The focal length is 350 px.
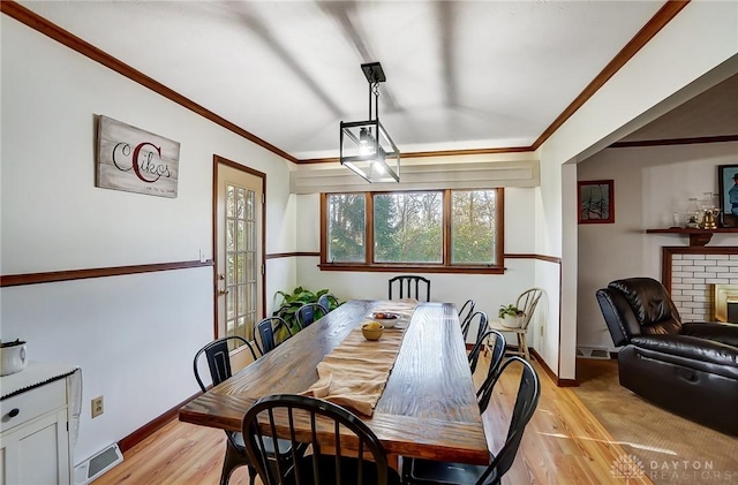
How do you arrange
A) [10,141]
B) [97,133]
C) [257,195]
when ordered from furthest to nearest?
1. [257,195]
2. [97,133]
3. [10,141]

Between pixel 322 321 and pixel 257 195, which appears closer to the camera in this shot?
pixel 322 321

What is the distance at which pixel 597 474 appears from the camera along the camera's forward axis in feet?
6.52

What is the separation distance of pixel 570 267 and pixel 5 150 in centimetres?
392

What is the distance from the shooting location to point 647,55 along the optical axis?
6.13 ft

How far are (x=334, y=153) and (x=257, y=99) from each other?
1.76 metres

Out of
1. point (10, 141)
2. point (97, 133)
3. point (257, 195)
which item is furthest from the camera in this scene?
point (257, 195)

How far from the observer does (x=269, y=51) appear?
2.03 meters

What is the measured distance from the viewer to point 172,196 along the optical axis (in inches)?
103

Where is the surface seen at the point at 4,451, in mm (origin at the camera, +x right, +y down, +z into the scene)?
(-1377, 787, 1312)

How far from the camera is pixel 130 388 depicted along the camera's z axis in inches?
89.7

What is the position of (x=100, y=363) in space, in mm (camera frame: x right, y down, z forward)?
(-1601, 723, 2078)

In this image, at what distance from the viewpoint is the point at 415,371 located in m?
1.62

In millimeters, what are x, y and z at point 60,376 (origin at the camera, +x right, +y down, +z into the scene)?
(-1339, 581, 1511)

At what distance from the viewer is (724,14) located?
1361 mm

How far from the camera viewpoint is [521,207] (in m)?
4.16

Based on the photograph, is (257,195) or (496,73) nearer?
(496,73)

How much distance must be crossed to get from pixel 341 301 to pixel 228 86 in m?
2.92

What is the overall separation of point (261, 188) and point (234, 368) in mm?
1901

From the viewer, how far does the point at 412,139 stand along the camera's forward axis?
12.6ft

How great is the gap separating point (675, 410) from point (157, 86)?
445 cm

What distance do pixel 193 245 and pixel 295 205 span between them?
2.07 meters

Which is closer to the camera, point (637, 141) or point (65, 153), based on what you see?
point (65, 153)
